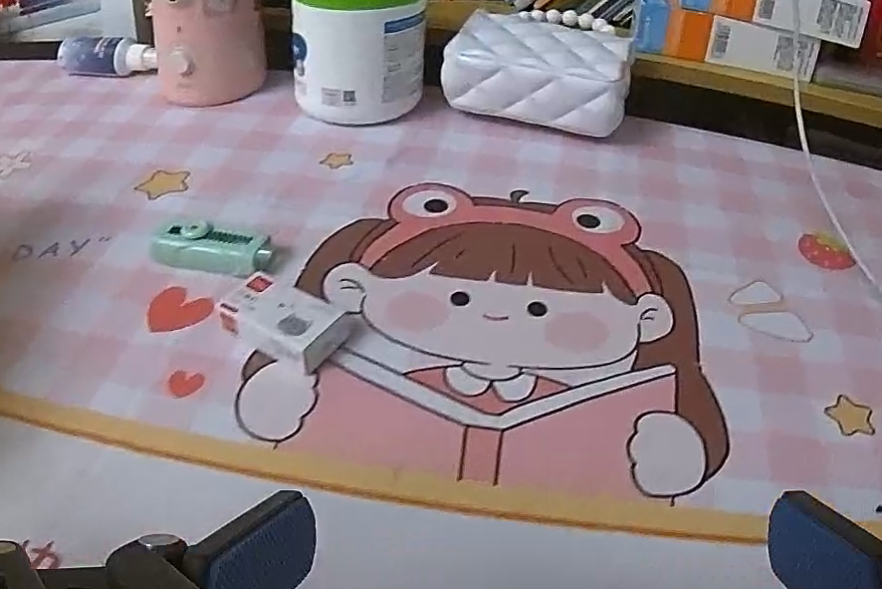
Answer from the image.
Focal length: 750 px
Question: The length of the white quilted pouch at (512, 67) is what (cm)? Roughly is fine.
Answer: 12

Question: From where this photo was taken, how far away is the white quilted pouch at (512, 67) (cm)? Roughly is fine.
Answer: 47

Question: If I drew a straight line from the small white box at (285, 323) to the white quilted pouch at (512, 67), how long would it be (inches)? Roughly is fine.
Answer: 10

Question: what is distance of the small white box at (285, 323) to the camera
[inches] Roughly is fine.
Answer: 12

